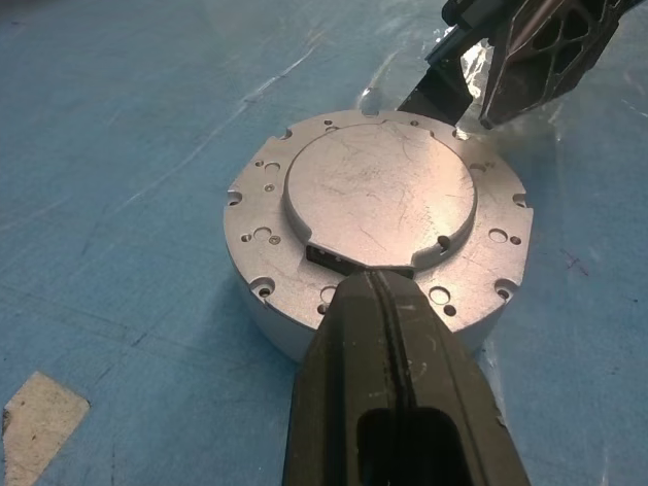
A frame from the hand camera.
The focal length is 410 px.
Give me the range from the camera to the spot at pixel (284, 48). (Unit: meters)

About 0.298 meters from the camera.

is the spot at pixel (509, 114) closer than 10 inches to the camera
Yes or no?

yes

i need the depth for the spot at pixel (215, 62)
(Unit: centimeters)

It's roughly 28.8 centimeters from the lens.

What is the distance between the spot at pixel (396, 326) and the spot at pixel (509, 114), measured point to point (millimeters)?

110 millimeters or so.

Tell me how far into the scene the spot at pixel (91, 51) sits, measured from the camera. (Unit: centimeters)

Depth: 31.0 centimeters.

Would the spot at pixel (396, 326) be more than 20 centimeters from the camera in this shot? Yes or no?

no

